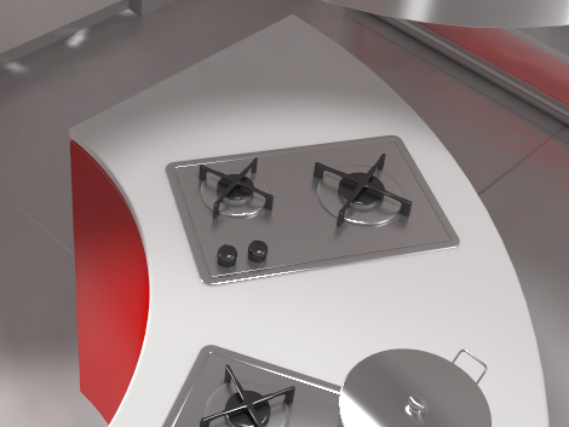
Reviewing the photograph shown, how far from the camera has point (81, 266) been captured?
2189 mm

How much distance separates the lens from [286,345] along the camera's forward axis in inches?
64.8

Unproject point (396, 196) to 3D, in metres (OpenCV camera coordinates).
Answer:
(0.19, -0.03, 1.86)

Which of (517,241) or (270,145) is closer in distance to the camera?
(270,145)

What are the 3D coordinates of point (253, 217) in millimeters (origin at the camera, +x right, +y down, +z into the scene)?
(-53, 6, 1834)

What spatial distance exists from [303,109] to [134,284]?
47 centimetres

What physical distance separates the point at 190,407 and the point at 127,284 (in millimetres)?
501

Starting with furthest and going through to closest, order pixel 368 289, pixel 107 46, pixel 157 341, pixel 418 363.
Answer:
pixel 107 46
pixel 368 289
pixel 157 341
pixel 418 363

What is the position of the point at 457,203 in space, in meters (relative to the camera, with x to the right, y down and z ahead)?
(0.31, -0.02, 1.92)

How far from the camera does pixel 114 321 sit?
2158mm

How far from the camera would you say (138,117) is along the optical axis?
6.58 ft

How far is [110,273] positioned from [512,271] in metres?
0.77

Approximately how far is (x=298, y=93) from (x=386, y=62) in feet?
5.54

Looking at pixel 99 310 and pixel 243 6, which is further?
pixel 243 6

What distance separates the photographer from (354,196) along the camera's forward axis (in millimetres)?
1850

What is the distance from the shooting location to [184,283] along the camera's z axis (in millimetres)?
1718

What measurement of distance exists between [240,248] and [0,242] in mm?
1361

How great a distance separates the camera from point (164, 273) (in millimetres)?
1728

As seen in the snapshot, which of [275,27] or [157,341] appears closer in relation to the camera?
[157,341]

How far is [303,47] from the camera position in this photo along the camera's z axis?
222 centimetres

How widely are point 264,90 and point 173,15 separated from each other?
1.82 m

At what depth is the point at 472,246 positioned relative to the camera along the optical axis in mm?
1842

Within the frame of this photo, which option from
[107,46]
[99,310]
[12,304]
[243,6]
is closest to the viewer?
[99,310]
